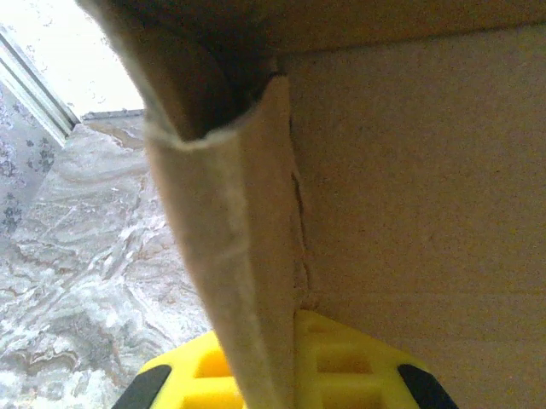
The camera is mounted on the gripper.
Kindly provide the distance between the surface at (28, 63) and the surface at (498, 295). Measure in mm.
Answer: 636
How much distance separates the camera from the surface at (28, 63), in mm?
Answer: 494
What's nearer the camera in this picture, the surface at (423, 150) or the surface at (42, 43)?
Answer: surface at (423, 150)
Please tell me whether the surface at (52, 12) or the surface at (437, 150) is farther from the camera.
Answer: surface at (52, 12)
Please give distance of the surface at (437, 150) from the surface at (31, 57). Measure in mm.
Answer: 614
The surface at (31, 57) is how far from the camera, in mm?
Answer: 493
Give me the range from the camera to the surface at (498, 295). Measure in mm.
Answer: 97
